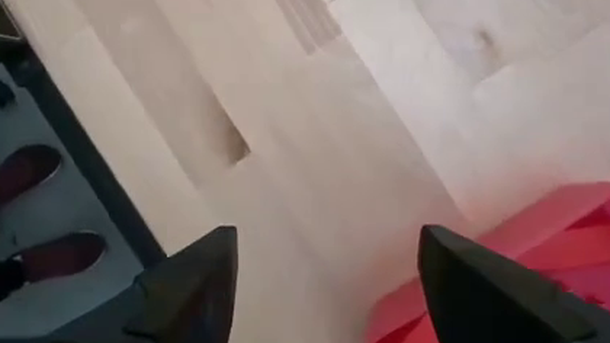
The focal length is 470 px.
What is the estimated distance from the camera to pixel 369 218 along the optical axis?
315 millimetres

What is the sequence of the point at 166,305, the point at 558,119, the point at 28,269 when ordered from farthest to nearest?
the point at 28,269
the point at 558,119
the point at 166,305

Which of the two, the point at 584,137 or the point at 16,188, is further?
the point at 16,188

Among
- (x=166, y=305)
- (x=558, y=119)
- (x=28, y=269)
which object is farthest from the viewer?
(x=28, y=269)

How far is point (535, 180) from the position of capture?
306 mm

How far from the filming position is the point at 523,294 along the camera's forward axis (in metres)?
0.072

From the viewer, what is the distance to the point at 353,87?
1.007 feet

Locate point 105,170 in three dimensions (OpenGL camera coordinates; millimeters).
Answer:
(-141, 1, -324)

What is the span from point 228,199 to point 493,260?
0.250m

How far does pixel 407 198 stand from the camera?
31.2cm

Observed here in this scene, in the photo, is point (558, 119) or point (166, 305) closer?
point (166, 305)

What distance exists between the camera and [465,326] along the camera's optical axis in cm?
8.4

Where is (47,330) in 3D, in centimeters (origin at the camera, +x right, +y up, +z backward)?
(-68.4, -42.2, -121.3)

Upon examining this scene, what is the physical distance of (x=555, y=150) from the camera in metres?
0.303

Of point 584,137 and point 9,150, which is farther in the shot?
point 9,150

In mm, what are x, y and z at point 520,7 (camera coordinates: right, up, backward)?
(135, 103, -295)

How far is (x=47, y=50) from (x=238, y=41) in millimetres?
138

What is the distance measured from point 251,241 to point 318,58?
0.431ft

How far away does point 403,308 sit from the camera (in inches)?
10.94

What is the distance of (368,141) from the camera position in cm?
31.0

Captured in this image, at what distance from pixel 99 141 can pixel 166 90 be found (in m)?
0.061

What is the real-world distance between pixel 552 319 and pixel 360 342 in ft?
0.911

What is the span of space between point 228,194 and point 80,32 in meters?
0.153
